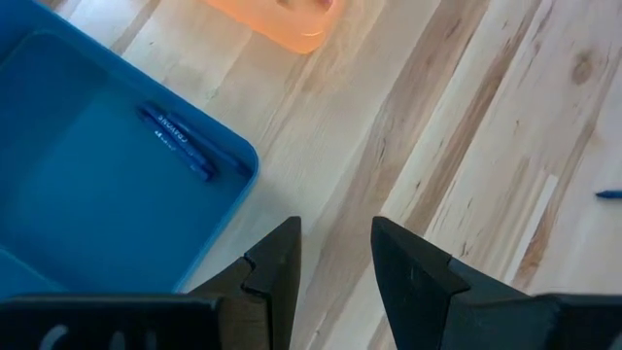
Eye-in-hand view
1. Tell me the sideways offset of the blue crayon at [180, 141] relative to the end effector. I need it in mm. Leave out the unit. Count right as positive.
-123
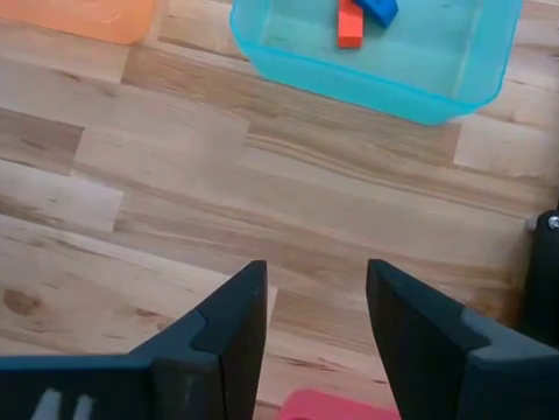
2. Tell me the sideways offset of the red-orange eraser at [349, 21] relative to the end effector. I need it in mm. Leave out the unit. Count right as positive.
41
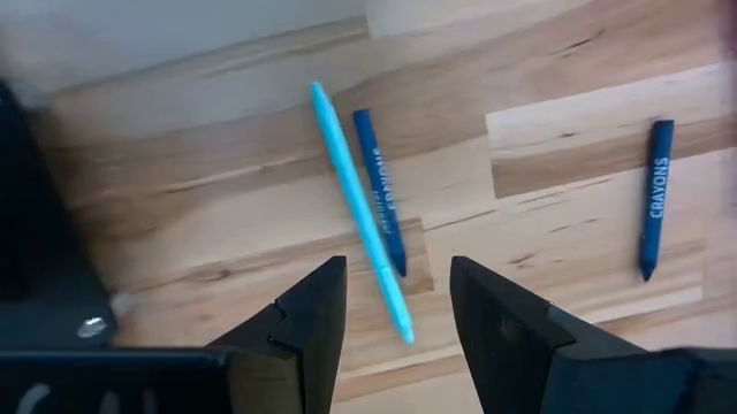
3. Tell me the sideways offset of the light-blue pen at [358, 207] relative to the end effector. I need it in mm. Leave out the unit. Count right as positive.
-17
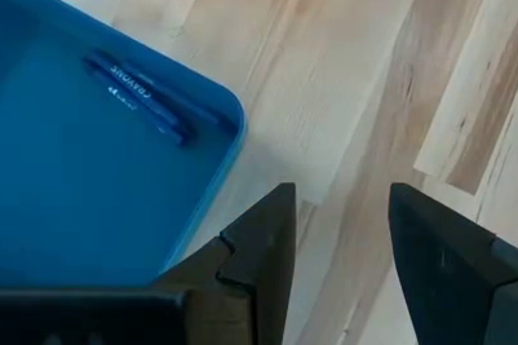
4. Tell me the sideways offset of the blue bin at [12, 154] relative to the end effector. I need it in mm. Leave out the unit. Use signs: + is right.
-205
